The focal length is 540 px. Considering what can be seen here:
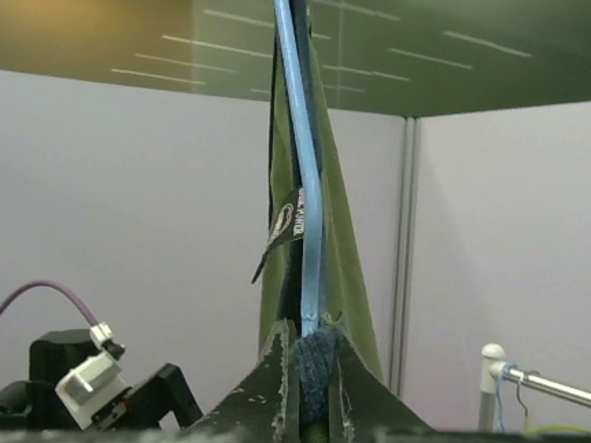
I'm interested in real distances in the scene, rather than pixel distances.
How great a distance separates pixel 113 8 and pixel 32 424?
1145mm

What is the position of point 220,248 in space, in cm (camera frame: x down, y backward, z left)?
(5.3, -103.2, 14.3)

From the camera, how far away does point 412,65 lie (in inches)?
56.75

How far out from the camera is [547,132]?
93.0 centimetres

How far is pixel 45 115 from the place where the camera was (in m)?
0.898

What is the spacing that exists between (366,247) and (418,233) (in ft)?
0.403

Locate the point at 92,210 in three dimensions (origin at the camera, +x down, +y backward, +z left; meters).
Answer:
(-0.017, -0.932, 0.344)

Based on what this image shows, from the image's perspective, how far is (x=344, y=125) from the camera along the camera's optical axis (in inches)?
45.15

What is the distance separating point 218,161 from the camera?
1029mm

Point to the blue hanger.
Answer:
(299, 133)

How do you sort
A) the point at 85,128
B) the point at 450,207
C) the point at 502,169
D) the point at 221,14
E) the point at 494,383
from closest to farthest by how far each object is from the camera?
the point at 494,383 → the point at 85,128 → the point at 502,169 → the point at 450,207 → the point at 221,14

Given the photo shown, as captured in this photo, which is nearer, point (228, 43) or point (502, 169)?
point (502, 169)

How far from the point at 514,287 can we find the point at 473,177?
23.5 cm

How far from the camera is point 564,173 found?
2.958 feet

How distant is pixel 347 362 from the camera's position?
0.108 meters

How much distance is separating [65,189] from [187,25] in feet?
2.475

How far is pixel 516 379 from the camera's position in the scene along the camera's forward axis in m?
0.664

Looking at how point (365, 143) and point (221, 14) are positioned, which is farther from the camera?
point (221, 14)
